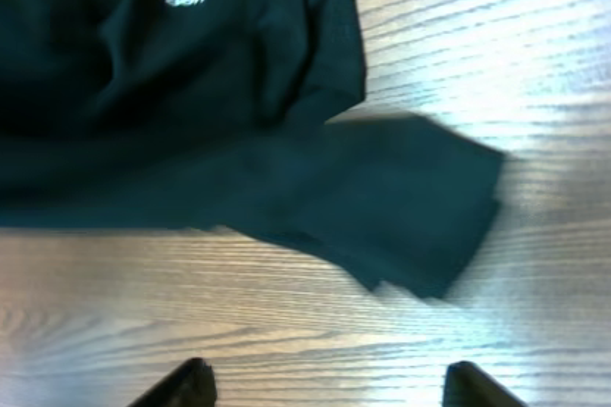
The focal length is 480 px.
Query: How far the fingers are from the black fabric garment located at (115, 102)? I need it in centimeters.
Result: I estimate 33.3 cm.
